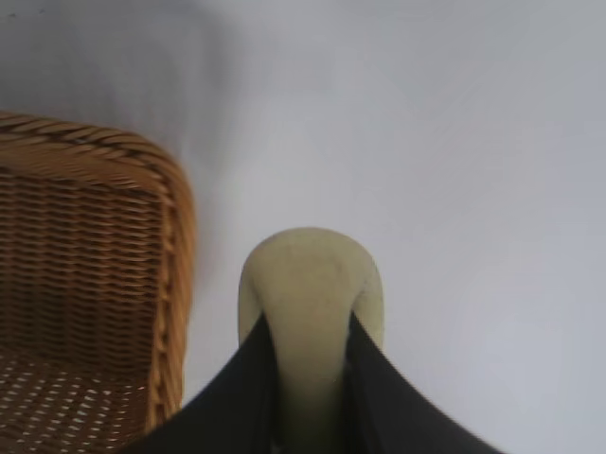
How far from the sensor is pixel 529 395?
293 mm

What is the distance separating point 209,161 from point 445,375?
195 mm

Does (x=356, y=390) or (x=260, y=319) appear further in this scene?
(x=260, y=319)

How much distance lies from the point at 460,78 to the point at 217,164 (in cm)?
15.3

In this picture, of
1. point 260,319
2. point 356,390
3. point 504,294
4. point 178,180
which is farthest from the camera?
point 504,294

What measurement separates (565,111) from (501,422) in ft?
0.615

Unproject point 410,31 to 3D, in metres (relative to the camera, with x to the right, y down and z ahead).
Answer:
(0.060, -0.107, 0.283)

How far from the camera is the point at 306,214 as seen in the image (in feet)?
0.975

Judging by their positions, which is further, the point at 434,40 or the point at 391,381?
the point at 434,40

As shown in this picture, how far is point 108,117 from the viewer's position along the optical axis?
305 mm

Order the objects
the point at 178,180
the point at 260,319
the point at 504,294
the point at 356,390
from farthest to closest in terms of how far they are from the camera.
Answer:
the point at 504,294 > the point at 178,180 > the point at 260,319 > the point at 356,390

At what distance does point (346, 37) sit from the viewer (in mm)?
287

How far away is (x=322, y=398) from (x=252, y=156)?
22.3 cm

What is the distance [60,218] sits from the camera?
309 mm

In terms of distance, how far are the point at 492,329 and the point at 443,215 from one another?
75 millimetres

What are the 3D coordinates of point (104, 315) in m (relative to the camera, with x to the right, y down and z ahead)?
(-0.128, 0.064, 0.311)

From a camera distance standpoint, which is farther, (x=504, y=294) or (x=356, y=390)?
(x=504, y=294)

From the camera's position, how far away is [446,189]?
0.288 m

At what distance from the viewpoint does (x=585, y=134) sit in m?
0.278

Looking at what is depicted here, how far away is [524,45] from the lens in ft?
0.911

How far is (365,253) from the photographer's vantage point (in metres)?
0.295

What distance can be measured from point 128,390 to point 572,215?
0.291m

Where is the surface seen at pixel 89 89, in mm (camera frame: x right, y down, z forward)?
(-134, -79, 304)
